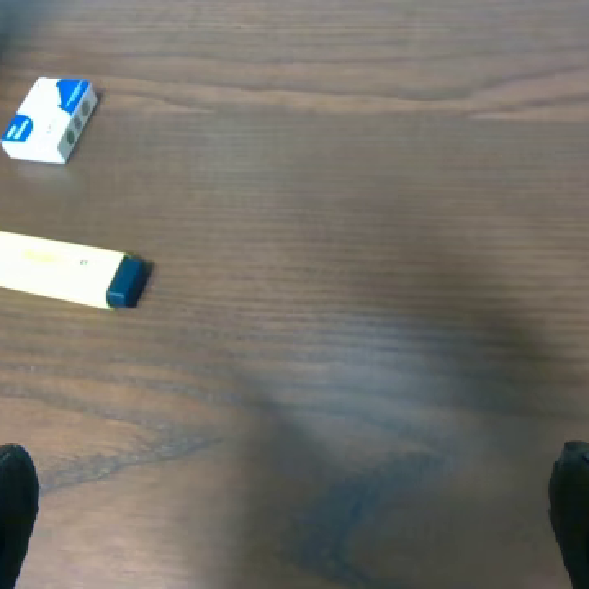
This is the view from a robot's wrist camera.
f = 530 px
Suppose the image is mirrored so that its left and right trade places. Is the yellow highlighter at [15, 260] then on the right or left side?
Right.
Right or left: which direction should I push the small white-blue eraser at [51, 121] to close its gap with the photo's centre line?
Right.
